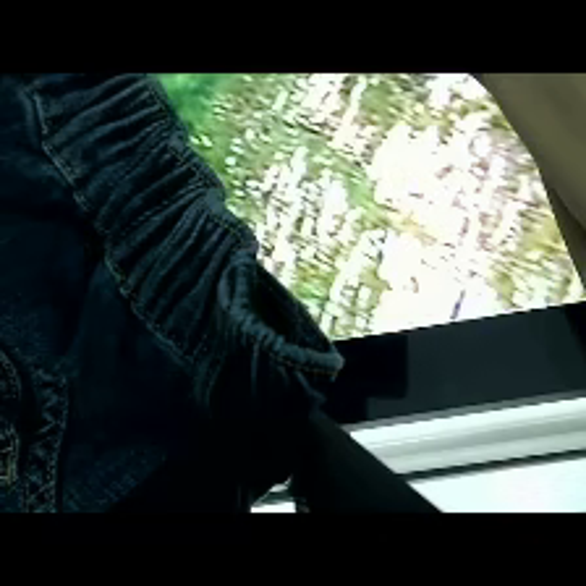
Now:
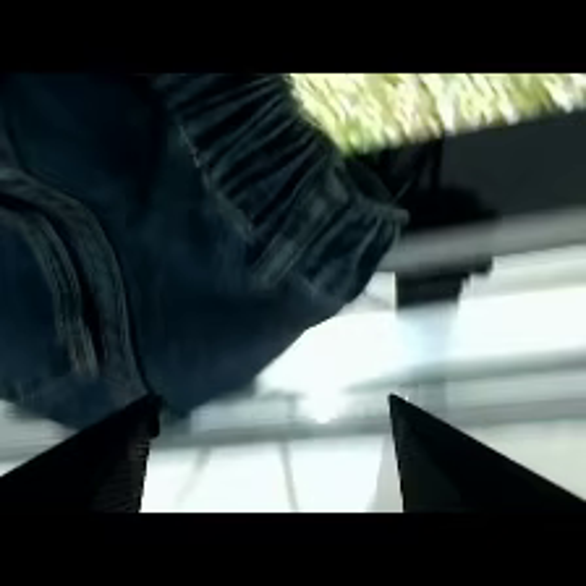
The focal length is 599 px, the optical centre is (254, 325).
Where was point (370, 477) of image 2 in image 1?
out of view
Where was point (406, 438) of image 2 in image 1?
on the gripper
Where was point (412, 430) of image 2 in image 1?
on the gripper
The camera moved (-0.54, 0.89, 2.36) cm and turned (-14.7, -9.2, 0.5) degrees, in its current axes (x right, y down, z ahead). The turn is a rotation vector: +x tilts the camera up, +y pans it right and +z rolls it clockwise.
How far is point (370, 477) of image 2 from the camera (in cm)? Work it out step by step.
Match in image 1: out of view, so can't triangulate
Estimated depth ~ 30.0 cm
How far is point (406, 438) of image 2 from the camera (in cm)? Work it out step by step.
Match in image 1: it moves with the camera, so can't triangulate
Estimated depth ~ 14.9 cm
